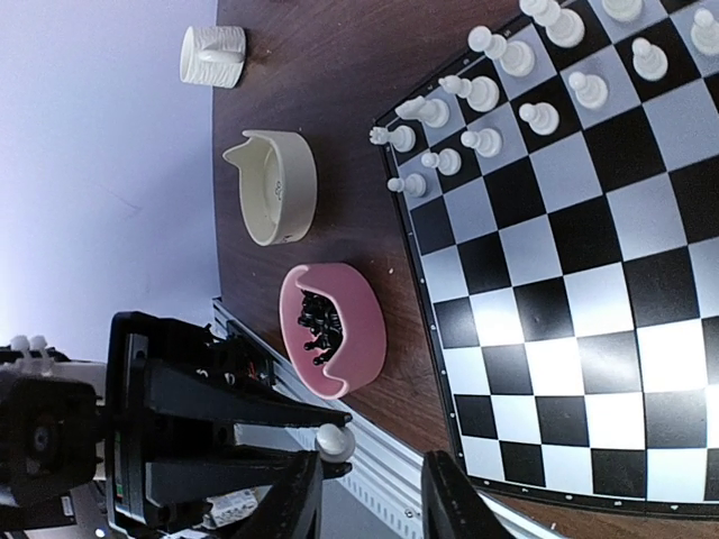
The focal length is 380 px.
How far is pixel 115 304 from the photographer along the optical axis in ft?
2.12

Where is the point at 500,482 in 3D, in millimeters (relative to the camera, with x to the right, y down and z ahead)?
(89, 142, 213)

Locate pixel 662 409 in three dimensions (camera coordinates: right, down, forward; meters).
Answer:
(0.137, 0.066, 0.130)

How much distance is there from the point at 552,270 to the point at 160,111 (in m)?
0.75

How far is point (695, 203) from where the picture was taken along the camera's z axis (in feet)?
0.37

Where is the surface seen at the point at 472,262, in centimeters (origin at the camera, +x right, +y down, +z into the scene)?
(6.2, -0.3, 21.6)

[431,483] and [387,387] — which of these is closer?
[431,483]

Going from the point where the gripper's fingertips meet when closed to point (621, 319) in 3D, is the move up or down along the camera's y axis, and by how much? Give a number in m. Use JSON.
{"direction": "up", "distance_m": 0.030}

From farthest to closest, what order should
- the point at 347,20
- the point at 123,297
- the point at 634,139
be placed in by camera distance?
the point at 123,297 → the point at 347,20 → the point at 634,139

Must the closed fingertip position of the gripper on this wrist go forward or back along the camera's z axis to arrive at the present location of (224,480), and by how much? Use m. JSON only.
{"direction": "forward", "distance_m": 0.026}

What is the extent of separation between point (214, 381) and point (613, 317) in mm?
176

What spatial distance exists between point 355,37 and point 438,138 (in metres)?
0.15

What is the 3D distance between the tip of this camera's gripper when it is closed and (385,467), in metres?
0.29

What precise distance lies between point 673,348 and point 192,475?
8.02 inches

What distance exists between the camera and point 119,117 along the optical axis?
23.44 inches

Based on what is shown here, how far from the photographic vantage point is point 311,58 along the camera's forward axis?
13.86 inches

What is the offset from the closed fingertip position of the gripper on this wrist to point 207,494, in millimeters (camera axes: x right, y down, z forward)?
(-60, 30, 24)

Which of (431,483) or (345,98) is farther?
(345,98)

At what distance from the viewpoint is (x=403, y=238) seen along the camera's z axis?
261 millimetres

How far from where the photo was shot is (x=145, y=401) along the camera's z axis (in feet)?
0.41

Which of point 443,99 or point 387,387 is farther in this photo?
point 387,387

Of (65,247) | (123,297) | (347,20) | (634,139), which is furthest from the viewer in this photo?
(123,297)

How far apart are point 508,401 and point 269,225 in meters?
0.33

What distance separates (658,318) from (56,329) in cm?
86.6

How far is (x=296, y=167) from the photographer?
0.36 meters

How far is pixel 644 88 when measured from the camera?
0.396ft

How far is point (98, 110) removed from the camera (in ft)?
1.86
